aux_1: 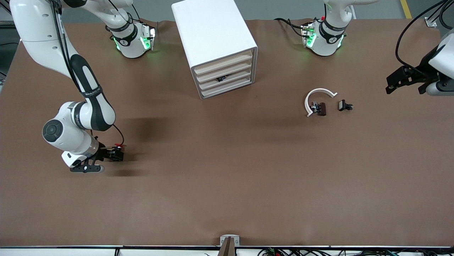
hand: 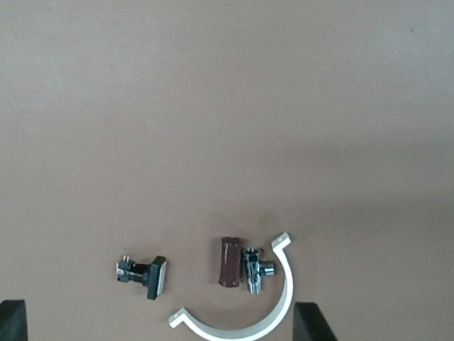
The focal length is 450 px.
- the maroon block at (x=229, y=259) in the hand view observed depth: 59 cm
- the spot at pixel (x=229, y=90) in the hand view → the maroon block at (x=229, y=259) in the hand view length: 22 cm
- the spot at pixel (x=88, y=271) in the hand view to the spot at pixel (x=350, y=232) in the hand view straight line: 36 cm
